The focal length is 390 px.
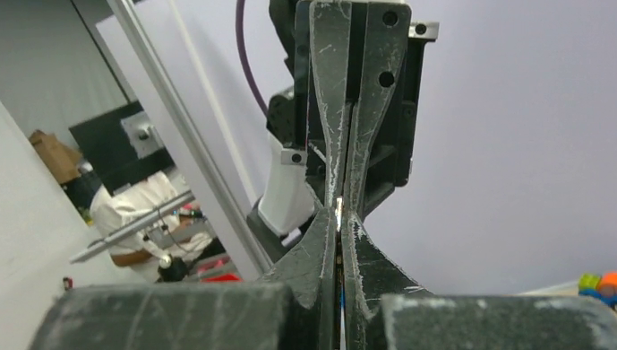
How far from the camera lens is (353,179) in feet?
0.54

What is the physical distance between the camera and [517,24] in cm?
65.9

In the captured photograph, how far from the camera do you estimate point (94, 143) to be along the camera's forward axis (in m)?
1.14

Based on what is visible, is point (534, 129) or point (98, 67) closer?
point (534, 129)

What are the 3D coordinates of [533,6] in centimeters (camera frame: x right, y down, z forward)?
(39.4, -29.5, 64.1)

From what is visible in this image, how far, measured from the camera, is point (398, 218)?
0.86 meters

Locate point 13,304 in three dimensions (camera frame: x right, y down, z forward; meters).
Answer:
(-1.630, 0.719, 2.305)

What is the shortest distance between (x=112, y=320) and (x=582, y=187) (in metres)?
0.90

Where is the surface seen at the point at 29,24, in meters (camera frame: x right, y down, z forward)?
(-2.173, -1.175, 3.203)

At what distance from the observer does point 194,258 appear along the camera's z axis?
71.52 inches

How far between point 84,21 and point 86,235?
209.8 cm

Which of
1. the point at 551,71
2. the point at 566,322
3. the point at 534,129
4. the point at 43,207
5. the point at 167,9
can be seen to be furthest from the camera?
the point at 43,207

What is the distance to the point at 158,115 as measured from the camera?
1.07 m

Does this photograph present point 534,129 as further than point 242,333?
Yes

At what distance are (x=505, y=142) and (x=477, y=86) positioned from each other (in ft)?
0.42

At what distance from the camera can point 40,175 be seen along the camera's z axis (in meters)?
2.72

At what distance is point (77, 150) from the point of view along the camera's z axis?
124.42 inches

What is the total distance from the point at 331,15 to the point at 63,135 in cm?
349.4

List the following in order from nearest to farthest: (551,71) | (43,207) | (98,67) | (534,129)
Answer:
(551,71) < (534,129) < (43,207) < (98,67)

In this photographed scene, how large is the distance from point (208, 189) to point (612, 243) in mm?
950

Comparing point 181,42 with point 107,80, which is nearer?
point 181,42

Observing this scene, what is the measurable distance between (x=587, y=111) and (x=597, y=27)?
15.0 centimetres

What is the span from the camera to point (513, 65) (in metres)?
0.69
